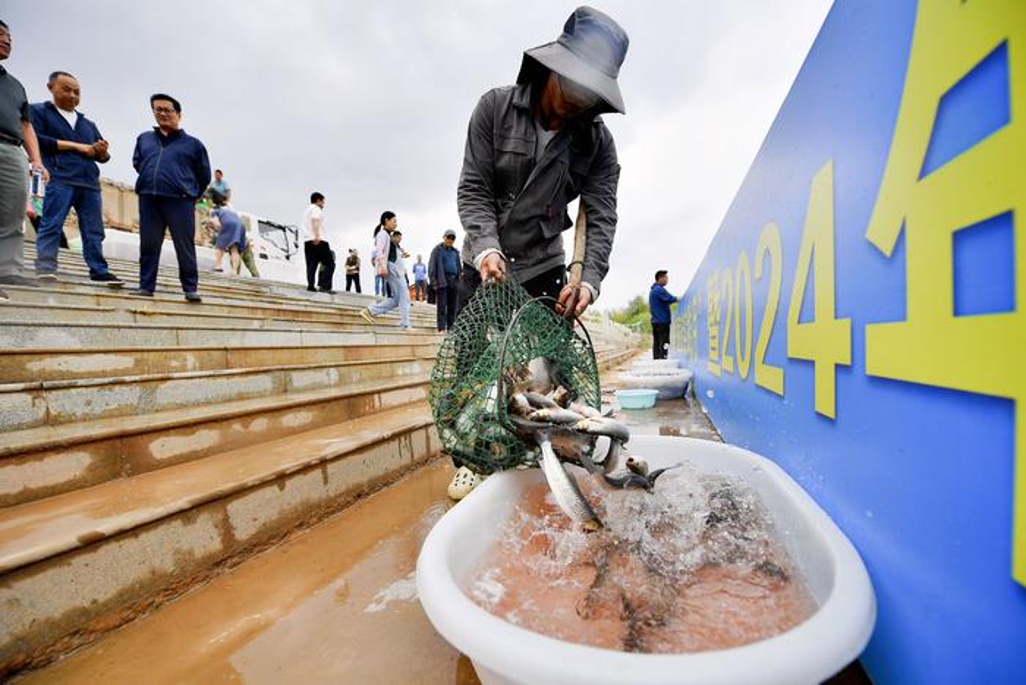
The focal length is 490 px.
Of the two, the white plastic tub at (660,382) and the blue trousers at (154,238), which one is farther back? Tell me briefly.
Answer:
The farther one is the white plastic tub.
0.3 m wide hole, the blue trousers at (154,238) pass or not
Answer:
Nope.
